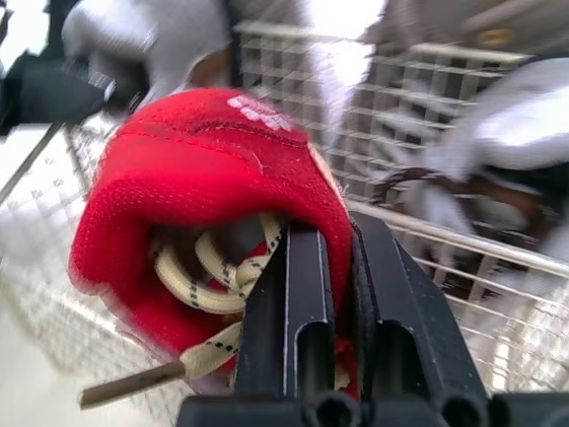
farther target (the spot at pixel (449, 335), the spot at pixel (383, 225)): spot at pixel (383, 225)
camera depth of the spot at pixel (348, 262) (cm): 8
estimated 3D distance, the spot at pixel (383, 225) to the spot at pixel (135, 315) (cm): 6
Euclidean distance the spot at pixel (294, 182) to the spot at pixel (348, 262) (cm): 2
the spot at pixel (449, 335) / the spot at pixel (314, 162) distance (cm): 4
the spot at pixel (294, 182) depth from viewpoint (cm): 8
